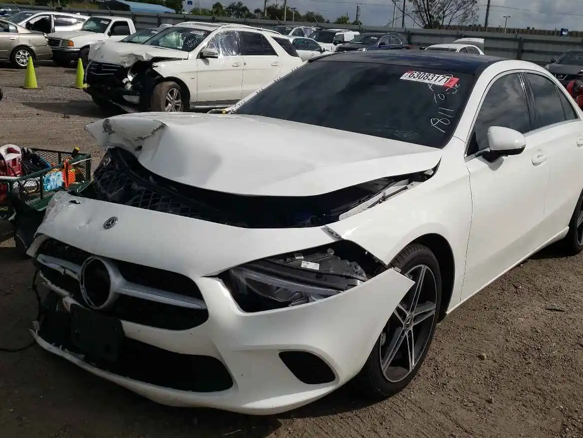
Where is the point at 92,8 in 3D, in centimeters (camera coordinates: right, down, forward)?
(-1825, -1939, 5996)

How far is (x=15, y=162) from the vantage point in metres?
4.96

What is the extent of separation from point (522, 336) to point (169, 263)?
2.49 m

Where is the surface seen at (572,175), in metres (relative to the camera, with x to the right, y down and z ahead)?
(2.19, -0.34, 4.92)

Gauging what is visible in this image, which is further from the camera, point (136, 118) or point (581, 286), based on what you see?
point (581, 286)

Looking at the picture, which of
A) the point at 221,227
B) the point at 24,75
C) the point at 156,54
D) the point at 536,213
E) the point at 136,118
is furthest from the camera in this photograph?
the point at 24,75

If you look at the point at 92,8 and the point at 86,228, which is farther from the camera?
the point at 92,8

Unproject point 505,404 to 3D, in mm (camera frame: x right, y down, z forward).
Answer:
(1101, 952, 3285)

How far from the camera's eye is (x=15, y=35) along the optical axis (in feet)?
63.1

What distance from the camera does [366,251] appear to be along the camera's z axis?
280 cm

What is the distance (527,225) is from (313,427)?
2166mm

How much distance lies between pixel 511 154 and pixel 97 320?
2414 mm

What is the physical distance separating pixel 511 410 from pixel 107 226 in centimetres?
217

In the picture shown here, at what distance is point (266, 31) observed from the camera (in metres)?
13.1

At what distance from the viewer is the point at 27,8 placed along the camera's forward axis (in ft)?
135

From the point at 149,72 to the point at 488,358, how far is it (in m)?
8.98

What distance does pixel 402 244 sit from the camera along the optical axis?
9.71 ft

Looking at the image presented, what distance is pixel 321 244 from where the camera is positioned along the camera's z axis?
2694 millimetres

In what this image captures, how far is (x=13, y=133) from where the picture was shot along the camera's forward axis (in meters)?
9.70

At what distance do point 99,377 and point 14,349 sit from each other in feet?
2.45

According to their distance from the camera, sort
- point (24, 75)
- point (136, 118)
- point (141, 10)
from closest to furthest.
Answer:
point (136, 118) < point (24, 75) < point (141, 10)

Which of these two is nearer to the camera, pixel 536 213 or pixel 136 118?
pixel 136 118

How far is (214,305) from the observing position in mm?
2552
